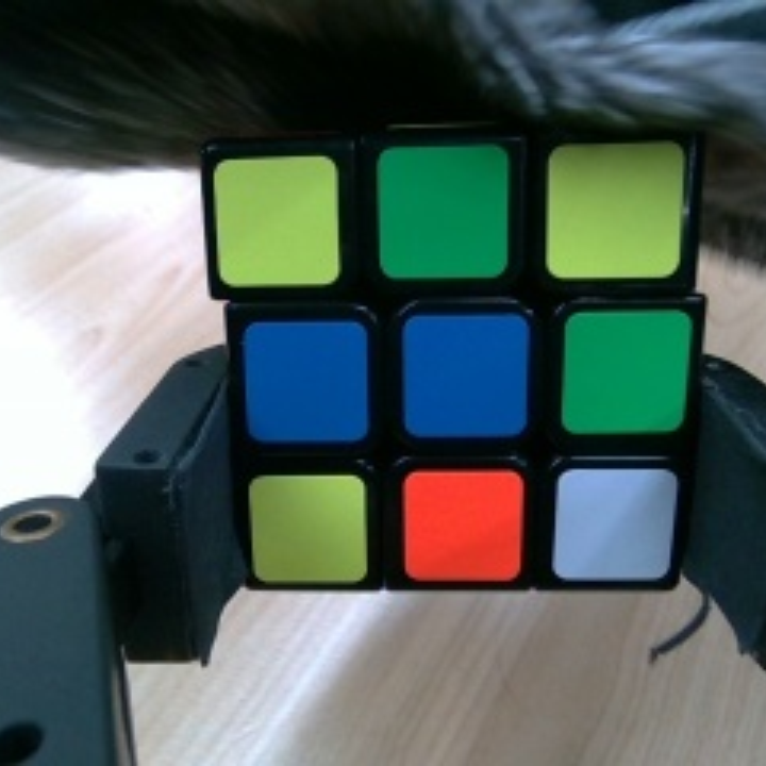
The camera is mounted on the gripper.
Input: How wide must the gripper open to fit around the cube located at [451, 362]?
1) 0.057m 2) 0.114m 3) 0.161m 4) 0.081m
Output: 1
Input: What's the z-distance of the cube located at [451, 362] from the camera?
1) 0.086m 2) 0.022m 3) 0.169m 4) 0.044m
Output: 1
